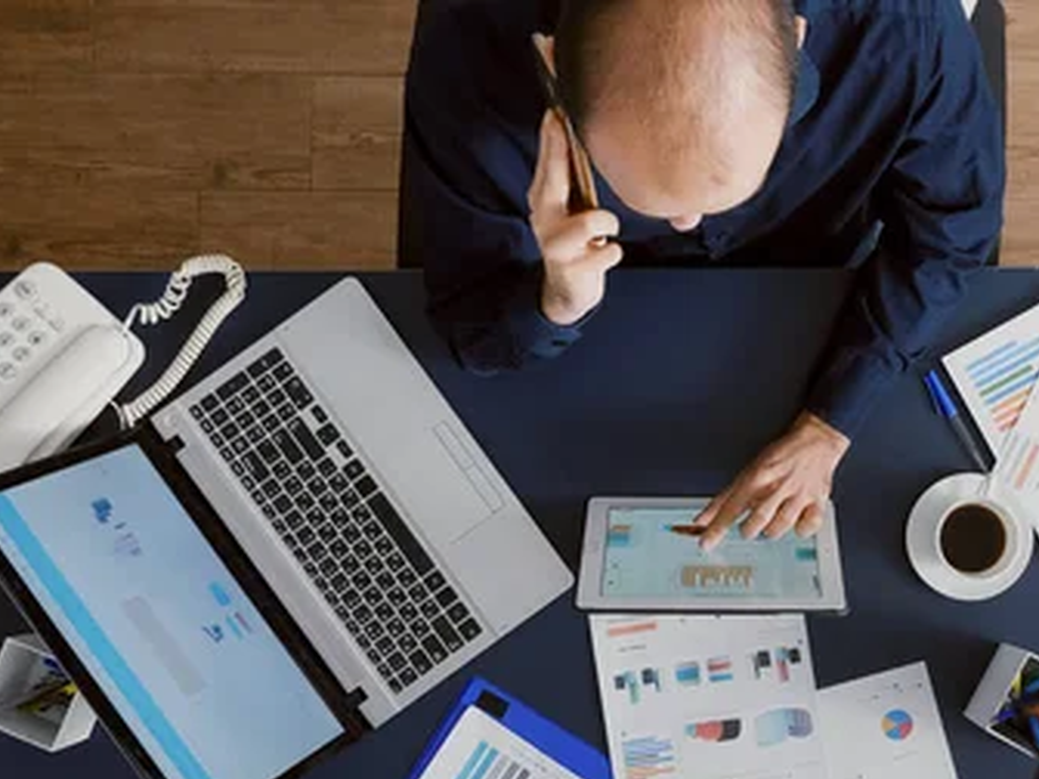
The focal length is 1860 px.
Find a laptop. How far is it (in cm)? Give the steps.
Pixel: (267, 557)
Edges: (57, 650), (490, 465)
Apparent span = sqrt((490 - 57)^2 + (650 - 465)^2) = 471 px
Actual span: about 44.0 cm
Distance = focal length * actual span / apparent span = 1860 * 44.0 / 471 = 173.8 cm
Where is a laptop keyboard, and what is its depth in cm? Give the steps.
Pixel: (335, 520)
Edges: (233, 378), (437, 663)
Apparent span = sqrt((437 - 233)^2 + (663 - 378)^2) = 350 px
Actual span: about 32.9 cm
Distance = focal length * actual span / apparent span = 1860 * 32.9 / 350 = 174.8 cm
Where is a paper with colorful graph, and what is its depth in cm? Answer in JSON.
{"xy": [1012, 387], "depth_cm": 176.1}
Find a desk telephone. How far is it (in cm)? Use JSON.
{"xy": [47, 369], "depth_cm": 170.8}
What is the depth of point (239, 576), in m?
1.689
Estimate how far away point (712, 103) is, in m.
1.402
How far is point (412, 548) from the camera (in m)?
1.743
